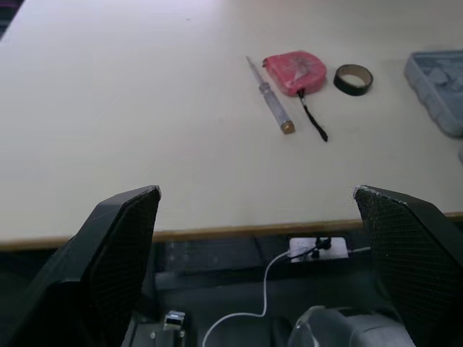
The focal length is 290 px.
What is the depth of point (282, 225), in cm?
23.4
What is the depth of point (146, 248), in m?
0.088
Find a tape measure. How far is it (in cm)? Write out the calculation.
Position in the image: (295, 72)
Endpoints: (271, 77), (325, 68)
Apparent span = √((325 - 271)² + (77 - 68)²) = 55 px
Physical span ≈ 6.0 cm
Distance from the camera = focal length · physical span / apparent span = 290 · 6.0 / 55 = 31.6 cm
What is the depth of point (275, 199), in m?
0.246
